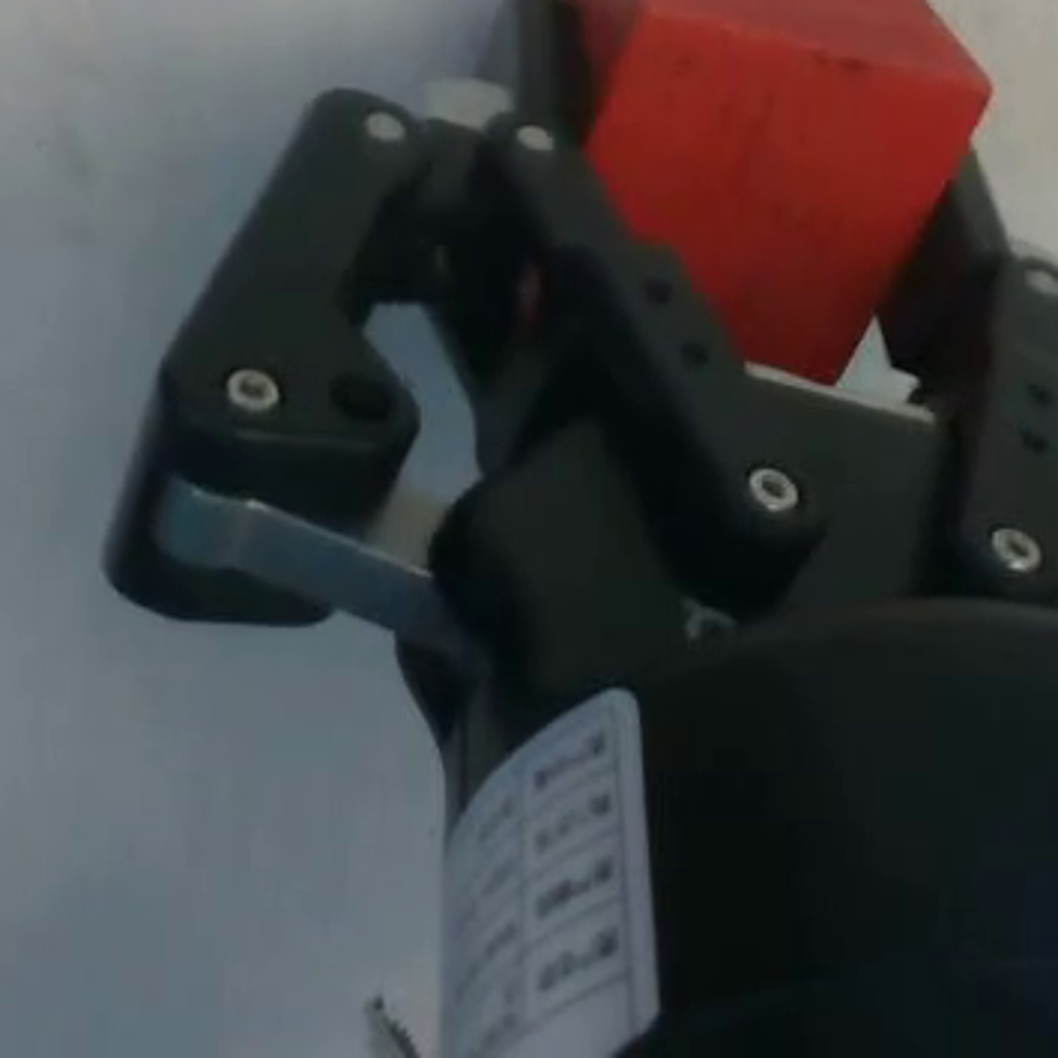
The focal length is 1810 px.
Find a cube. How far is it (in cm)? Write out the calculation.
Pixel: (769, 118)
Edges: (583, 21), (930, 215)
Apparent span = √((930 - 583)² + (215 - 21)²) = 398 px
Real span ≈ 4.9 cm
Distance from the camera = focal length · real span / apparent span = 1810 · 4.9 / 398 = 22.3 cm
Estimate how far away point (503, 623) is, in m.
0.138
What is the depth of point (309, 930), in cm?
38.2
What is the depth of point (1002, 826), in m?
0.108
